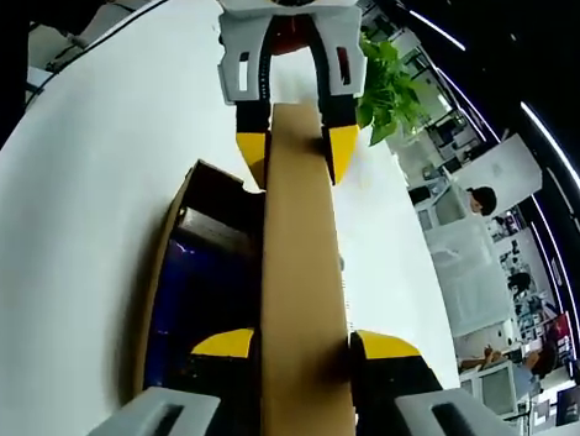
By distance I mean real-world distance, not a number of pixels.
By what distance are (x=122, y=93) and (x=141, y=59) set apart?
132 millimetres

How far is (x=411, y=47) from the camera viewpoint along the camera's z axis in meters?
4.54

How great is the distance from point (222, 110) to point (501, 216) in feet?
19.20

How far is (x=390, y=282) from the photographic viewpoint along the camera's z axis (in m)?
0.61

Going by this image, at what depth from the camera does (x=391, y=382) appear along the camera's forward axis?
6.3 cm

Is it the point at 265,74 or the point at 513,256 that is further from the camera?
the point at 513,256

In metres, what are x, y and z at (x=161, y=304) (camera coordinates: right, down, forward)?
(-0.119, 0.080, 0.211)

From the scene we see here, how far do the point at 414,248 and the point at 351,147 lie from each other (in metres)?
0.74

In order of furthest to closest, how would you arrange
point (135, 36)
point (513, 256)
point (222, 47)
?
point (513, 256), point (222, 47), point (135, 36)

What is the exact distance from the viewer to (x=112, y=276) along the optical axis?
0.24 metres

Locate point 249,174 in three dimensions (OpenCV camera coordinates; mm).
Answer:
(-72, -78, 461)

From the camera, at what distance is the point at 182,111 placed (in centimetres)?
41.9

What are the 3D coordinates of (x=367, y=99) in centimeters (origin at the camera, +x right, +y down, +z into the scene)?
(20.0, -30.9, 60.8)

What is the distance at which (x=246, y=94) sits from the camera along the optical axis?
0.519ft

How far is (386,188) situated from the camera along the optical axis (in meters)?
0.89

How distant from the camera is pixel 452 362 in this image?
0.66m

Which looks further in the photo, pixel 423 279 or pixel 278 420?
pixel 423 279

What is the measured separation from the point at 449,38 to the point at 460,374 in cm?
554.7

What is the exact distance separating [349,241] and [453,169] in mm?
5576

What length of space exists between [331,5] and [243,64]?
0.07 m

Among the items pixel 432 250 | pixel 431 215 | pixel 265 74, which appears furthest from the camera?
pixel 431 215

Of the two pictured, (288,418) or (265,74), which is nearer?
(288,418)

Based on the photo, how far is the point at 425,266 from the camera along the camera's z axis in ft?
2.68
